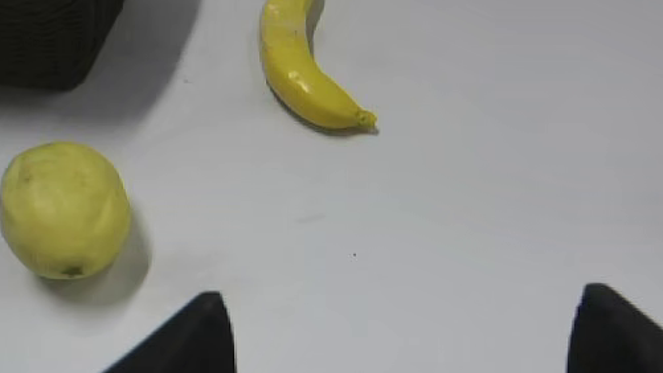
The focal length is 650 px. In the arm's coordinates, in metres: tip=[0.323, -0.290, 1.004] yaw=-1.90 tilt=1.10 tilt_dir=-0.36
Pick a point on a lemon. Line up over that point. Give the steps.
Lemon: at (64, 208)
Where the gripper would land: below the picture
Error right in the picture ≈ -0.163 m
Error up in the picture ≈ 0.155 m
Picture right, in the arm's axes = (cos(yaw), sin(yaw)) = (cos(-1.90), sin(-1.90)) = (-0.323, -0.946)
Picture up, in the arm's axes = (-sin(yaw), cos(yaw)) = (0.946, -0.323)
Move = error right × picture right + error up × picture up = -0.163 × (-0.323, -0.946) + 0.155 × (0.946, -0.323) = (0.199, 0.104) m
Target = tip + move = (0.323, -0.290) + (0.199, 0.104) = (0.522, -0.186) m
Distance to move = √(0.199² + 0.104²) = 0.225 m
Lined up before moving (within 0.02 m)? 0.225 ≥ 0.02, so no
